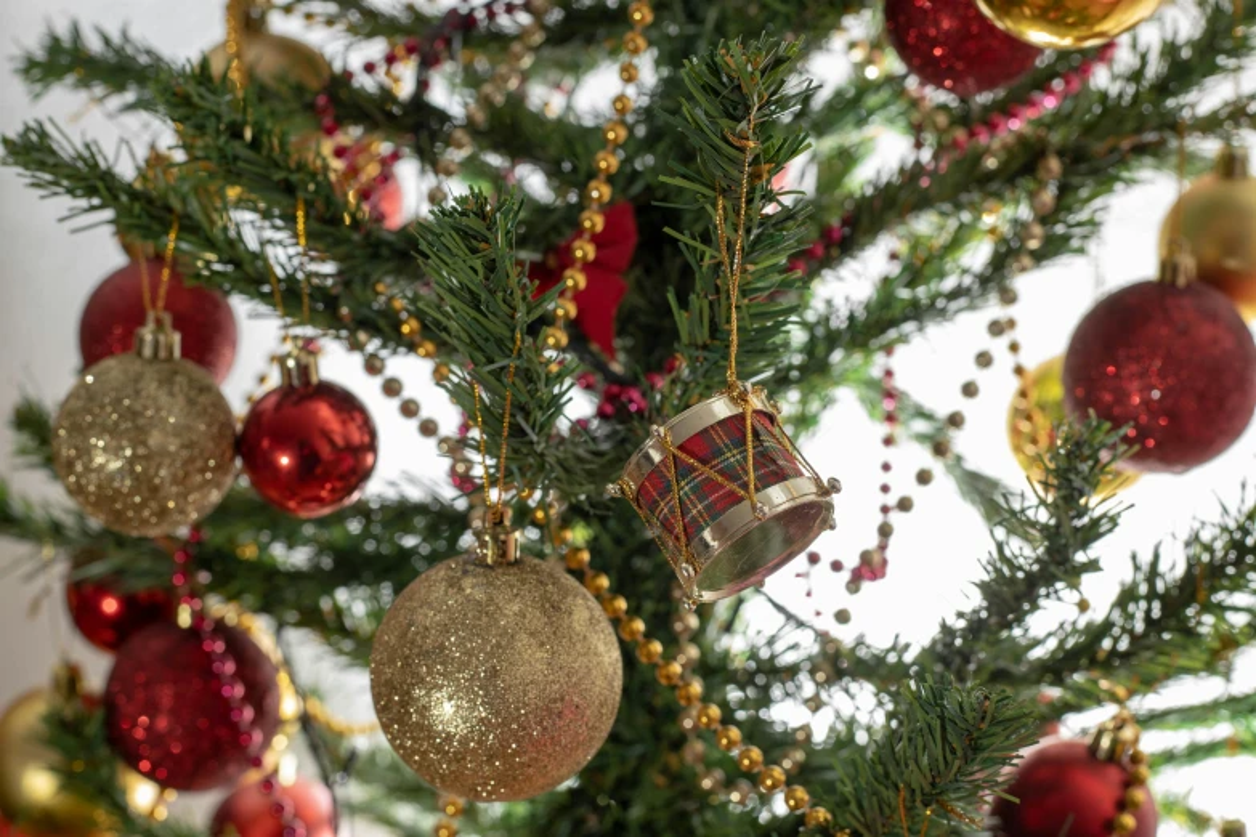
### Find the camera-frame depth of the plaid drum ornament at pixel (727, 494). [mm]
459 millimetres

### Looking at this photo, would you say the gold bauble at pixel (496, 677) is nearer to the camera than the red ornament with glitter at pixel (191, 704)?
Yep

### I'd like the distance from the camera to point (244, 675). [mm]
682 millimetres

